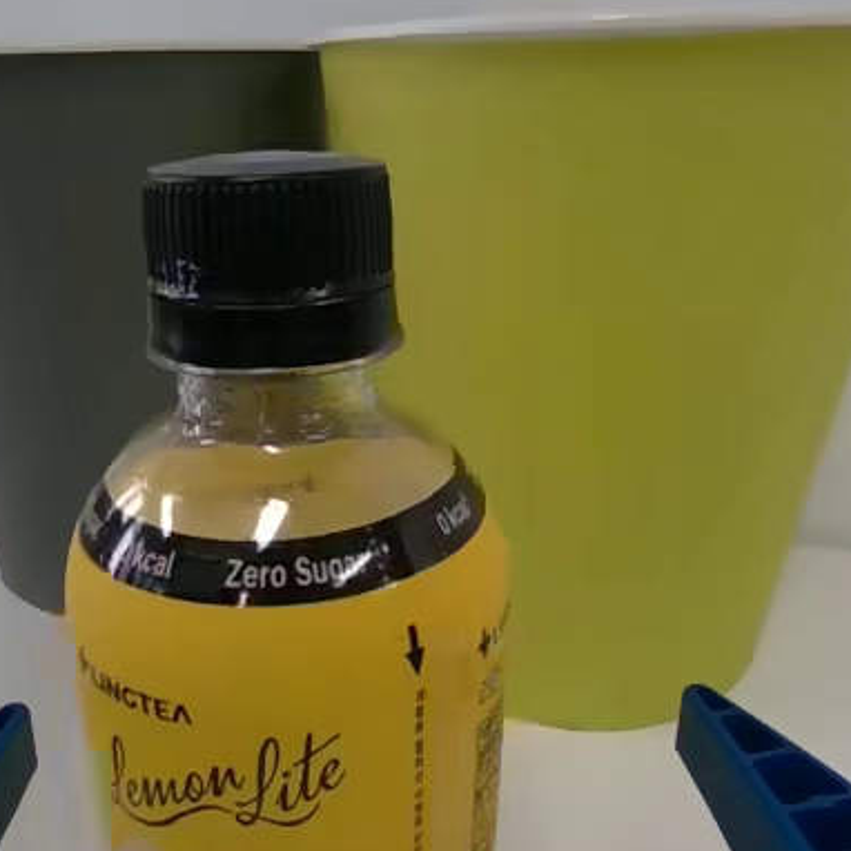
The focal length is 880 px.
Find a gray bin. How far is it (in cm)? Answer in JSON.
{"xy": [14, 226], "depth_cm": 29.6}
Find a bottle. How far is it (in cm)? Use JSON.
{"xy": [288, 640], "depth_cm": 9.7}
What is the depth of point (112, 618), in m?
0.10
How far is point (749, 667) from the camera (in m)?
0.34
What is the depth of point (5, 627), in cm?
38.1
